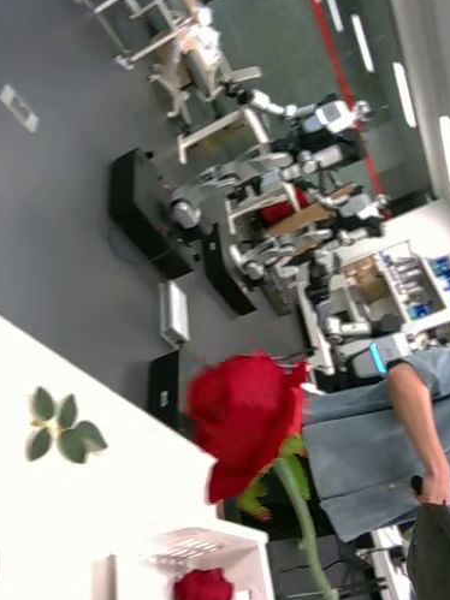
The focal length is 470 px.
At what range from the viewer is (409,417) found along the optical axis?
47.66 inches

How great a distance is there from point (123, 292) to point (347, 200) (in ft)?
7.758

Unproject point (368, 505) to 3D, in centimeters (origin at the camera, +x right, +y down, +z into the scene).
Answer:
(37.8, 54.4, 127.5)

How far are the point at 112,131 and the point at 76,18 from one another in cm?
102.7

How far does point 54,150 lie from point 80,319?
0.969 m

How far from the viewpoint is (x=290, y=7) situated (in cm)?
477.2

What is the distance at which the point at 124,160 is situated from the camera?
291.5 centimetres

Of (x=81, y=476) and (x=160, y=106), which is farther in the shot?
(x=160, y=106)

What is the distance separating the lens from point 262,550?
770mm

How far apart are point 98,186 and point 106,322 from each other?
915mm

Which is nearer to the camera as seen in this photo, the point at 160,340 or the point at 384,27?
the point at 160,340

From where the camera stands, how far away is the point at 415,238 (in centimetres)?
540.0

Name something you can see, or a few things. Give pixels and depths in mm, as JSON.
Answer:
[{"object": "red flower", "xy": [205, 596], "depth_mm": 653}]

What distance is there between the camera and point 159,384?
2352 mm

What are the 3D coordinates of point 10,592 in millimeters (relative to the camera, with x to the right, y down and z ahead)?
(-211, 288, 459)

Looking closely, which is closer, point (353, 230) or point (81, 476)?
point (81, 476)

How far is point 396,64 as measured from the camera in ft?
16.790

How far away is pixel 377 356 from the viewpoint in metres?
2.205
